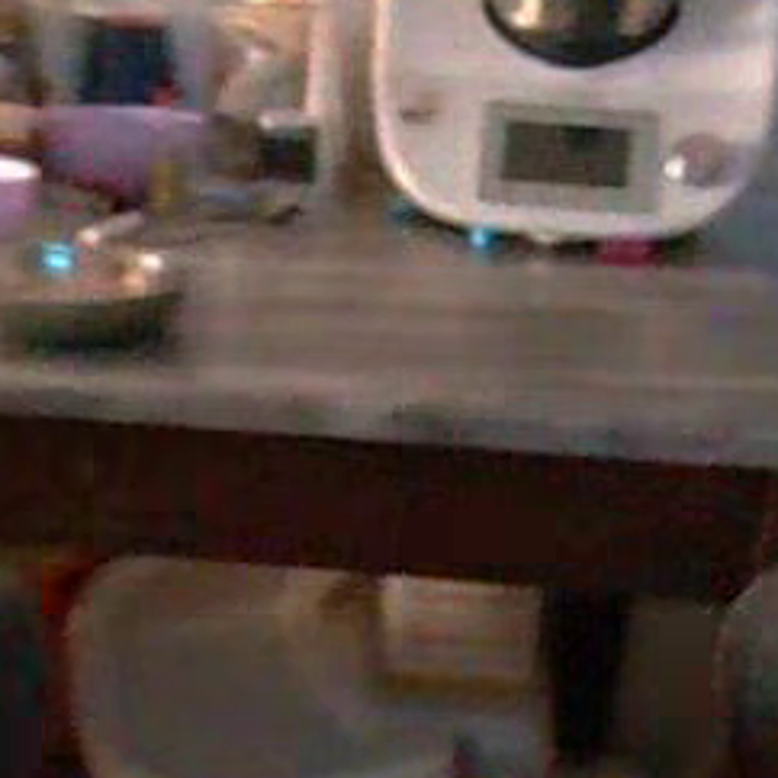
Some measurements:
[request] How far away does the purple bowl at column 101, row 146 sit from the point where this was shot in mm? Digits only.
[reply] 992
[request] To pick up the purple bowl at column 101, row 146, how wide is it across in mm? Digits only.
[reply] 68
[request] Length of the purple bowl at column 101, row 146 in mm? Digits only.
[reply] 116
